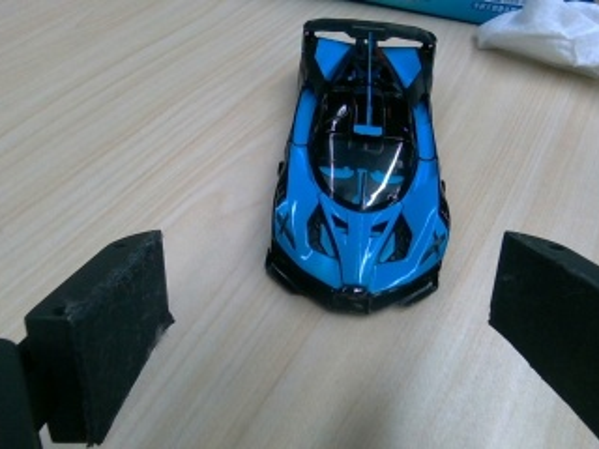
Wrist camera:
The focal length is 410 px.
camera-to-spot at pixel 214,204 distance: 181 mm
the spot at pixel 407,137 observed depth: 170 mm
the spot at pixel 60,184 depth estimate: 184 mm
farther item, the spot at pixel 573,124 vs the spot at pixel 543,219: the spot at pixel 573,124
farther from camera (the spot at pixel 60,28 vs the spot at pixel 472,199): the spot at pixel 60,28
